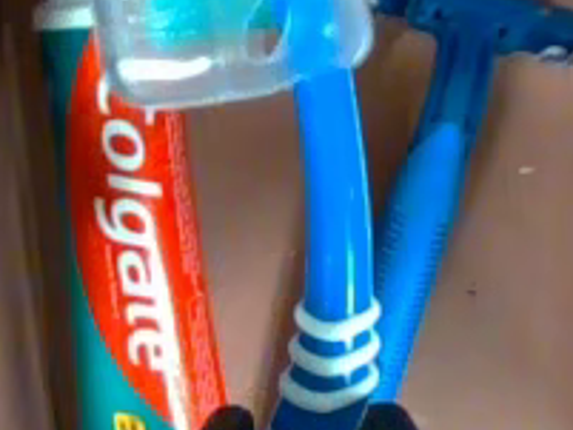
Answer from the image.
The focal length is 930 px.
lens-to-surface at (414, 345) distance:
16.8 cm.
depth difference (the surface at (494, 277) farther than the surface at (326, 192)):
7.9 cm.
the surface at (497, 217) depth from viewpoint:
16.3 cm.
viewer distance to the surface at (397, 72):
15.7 cm.
the surface at (571, 286) distance from lens:
16.6 cm.
